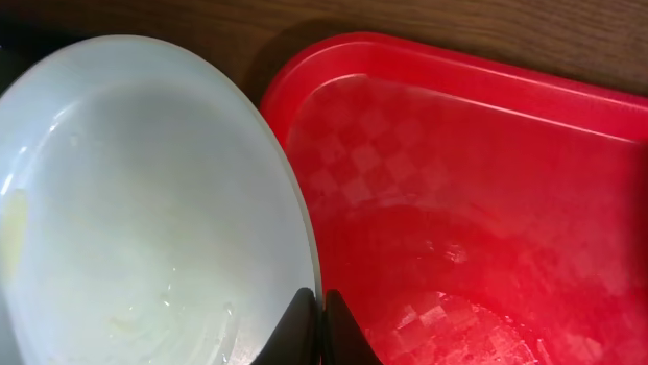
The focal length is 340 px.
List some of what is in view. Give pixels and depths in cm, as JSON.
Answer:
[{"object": "red tray", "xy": [487, 203], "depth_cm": 17.0}]

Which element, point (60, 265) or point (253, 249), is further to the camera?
point (60, 265)

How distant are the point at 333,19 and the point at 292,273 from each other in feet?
0.419

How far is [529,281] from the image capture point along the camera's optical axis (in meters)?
0.171

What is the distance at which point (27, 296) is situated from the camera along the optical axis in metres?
0.154

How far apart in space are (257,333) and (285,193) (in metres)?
0.053

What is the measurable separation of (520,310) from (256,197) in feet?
0.477

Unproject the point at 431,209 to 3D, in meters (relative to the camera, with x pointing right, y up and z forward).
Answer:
(0.054, -0.013, 0.170)

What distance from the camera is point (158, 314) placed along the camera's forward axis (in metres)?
0.138

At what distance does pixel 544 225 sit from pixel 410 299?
0.252ft

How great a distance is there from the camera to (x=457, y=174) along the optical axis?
17.0 cm

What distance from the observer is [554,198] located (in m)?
0.171

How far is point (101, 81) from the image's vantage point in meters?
0.137

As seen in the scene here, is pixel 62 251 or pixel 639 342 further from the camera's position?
pixel 639 342

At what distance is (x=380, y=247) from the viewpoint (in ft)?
0.557

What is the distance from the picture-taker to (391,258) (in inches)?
6.69

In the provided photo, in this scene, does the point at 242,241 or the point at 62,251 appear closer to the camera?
the point at 242,241

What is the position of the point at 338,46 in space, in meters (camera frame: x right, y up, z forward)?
(0.007, 0.064, 0.159)
